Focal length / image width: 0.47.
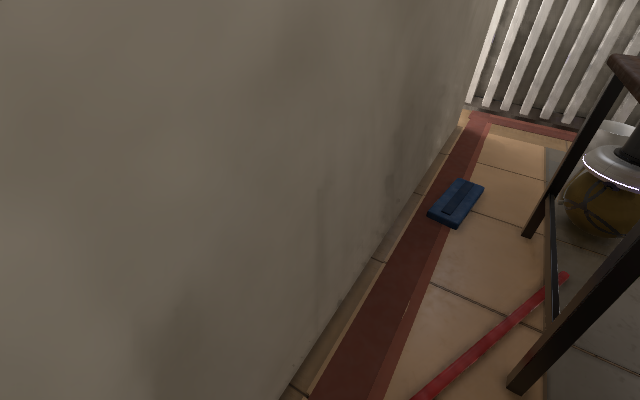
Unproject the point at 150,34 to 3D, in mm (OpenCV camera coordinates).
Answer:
(-130, -127, 241)

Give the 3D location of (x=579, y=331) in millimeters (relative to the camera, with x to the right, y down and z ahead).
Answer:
(595, 301, 717)

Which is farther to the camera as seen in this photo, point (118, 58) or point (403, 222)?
point (403, 222)

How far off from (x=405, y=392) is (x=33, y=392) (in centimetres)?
89.2

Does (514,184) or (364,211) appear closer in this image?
(364,211)

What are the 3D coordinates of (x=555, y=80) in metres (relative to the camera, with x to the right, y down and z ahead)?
(1.905, -0.967, 2.531)

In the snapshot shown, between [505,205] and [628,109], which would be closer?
[505,205]

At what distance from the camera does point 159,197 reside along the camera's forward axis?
29.9 cm

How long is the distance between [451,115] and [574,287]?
48.89 inches

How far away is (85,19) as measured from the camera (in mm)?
202

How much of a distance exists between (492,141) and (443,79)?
1.267 meters

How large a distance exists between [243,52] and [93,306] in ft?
0.923

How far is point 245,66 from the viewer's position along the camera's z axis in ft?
1.105

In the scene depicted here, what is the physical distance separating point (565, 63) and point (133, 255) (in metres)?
3.141

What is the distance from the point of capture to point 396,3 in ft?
2.080

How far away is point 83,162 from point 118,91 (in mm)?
59

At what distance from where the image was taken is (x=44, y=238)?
225mm

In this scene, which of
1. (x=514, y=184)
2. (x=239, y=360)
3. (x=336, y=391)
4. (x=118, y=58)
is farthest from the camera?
(x=514, y=184)

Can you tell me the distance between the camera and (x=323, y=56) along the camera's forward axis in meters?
0.465

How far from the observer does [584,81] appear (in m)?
2.383

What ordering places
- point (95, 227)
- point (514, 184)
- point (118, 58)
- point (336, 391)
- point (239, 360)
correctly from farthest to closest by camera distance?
point (514, 184) → point (336, 391) → point (239, 360) → point (95, 227) → point (118, 58)

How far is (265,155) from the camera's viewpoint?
0.424 m

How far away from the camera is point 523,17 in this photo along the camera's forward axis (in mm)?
2446
